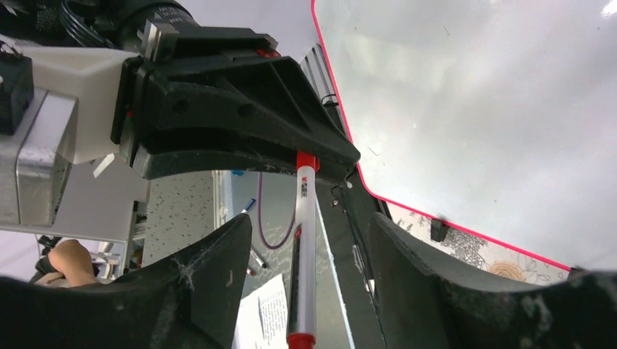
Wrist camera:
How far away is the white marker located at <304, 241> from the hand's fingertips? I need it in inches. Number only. 0.7
